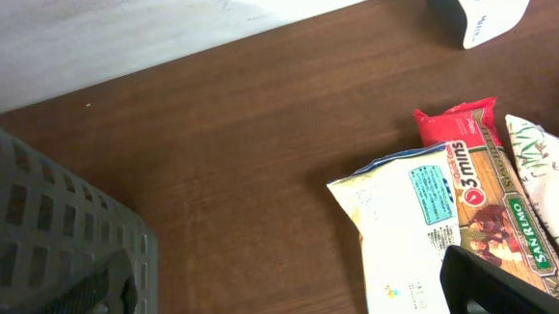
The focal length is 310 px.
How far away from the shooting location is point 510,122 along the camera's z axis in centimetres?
32.7

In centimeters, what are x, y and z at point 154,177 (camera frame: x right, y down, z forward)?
(-17.6, 2.9, 44.7)

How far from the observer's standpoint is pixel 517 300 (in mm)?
64

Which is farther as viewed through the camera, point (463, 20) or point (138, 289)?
point (463, 20)

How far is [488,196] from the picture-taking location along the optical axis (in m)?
0.31

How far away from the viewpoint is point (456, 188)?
0.32m

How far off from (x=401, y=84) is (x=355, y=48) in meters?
0.09

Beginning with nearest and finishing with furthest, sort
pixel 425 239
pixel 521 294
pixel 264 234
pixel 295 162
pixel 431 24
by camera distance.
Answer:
1. pixel 521 294
2. pixel 425 239
3. pixel 264 234
4. pixel 295 162
5. pixel 431 24

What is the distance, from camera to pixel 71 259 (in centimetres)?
24.0

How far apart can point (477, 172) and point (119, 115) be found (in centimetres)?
50.6

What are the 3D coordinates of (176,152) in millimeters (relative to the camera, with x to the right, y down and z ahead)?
(-147, -6, 455)

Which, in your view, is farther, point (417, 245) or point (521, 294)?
point (417, 245)

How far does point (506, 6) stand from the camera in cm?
37.8

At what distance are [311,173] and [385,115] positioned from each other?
0.417 feet

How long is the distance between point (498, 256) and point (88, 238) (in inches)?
14.63

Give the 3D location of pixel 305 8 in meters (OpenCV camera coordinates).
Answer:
(0.041, -0.236, 0.491)

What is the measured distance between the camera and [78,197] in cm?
26.4

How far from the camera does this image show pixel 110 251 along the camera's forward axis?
290 millimetres

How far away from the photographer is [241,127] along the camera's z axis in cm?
45.0

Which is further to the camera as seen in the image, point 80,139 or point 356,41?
point 80,139

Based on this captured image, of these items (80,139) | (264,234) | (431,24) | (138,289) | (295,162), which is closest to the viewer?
(138,289)

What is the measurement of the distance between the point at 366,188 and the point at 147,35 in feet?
1.30

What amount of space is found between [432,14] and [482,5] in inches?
3.60
